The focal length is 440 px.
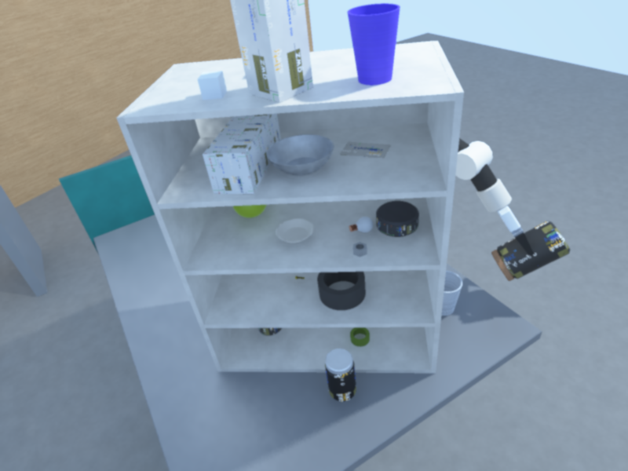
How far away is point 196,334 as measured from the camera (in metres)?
1.15

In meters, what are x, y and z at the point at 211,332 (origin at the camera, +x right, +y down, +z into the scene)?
(-0.231, 0.219, 0.991)

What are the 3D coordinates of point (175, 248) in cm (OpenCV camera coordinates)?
(-26.0, 2.4, 82.4)

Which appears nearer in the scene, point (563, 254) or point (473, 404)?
point (563, 254)

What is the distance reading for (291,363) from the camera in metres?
1.03

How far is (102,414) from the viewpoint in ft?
6.67

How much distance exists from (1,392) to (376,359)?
2.13 meters

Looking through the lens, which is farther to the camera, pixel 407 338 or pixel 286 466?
pixel 407 338

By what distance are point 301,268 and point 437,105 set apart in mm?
377

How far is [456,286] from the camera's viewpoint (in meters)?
1.10

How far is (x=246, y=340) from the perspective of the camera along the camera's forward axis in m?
1.11

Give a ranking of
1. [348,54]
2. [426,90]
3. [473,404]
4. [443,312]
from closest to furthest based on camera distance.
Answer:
[426,90] < [348,54] < [443,312] < [473,404]

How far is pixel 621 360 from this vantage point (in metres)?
1.96

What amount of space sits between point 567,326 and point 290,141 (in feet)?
6.35

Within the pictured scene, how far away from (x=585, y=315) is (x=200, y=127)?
210.8 cm

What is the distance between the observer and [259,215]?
97.9 centimetres

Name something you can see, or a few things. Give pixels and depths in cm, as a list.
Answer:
- bowl (294, 230): 91.4 cm
- jar (341, 374): 89.7 cm
- can (397, 218): 85.6 cm

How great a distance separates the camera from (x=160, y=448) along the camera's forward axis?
1871mm
